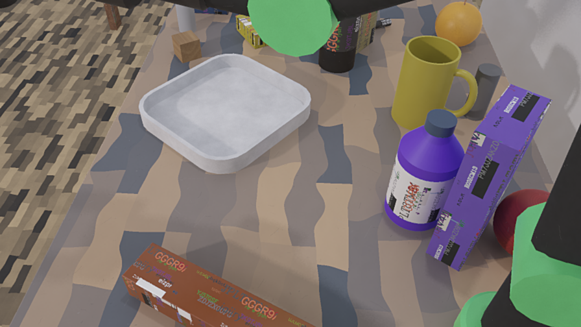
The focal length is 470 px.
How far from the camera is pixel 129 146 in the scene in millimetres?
636

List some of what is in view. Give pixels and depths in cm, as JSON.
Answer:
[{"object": "mug", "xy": [428, 80], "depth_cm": 61.2}, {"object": "cylinder", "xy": [486, 89], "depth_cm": 65.3}, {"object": "block", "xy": [187, 46], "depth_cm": 76.3}, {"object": "box", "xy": [486, 172], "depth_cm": 41.5}]

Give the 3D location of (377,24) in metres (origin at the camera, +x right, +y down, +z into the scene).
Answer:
(0.158, -0.253, 0.863)

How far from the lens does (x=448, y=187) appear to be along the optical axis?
0.501 metres

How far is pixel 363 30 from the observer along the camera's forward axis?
2.591 ft

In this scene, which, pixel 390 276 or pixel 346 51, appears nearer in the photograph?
pixel 390 276

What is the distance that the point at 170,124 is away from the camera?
0.664 metres

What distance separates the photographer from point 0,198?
178.1cm

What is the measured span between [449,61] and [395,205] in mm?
237

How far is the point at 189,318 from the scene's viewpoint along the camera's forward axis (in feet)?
1.441

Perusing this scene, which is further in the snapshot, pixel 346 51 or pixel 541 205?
pixel 346 51

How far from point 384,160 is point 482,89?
0.571 feet

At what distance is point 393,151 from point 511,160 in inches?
9.98

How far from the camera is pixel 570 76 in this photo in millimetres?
773

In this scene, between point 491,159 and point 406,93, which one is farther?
point 406,93

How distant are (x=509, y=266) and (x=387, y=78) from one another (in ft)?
1.179

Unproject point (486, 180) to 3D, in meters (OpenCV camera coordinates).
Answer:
(0.174, 0.015, 0.420)

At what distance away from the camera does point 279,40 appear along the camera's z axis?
1.126ft
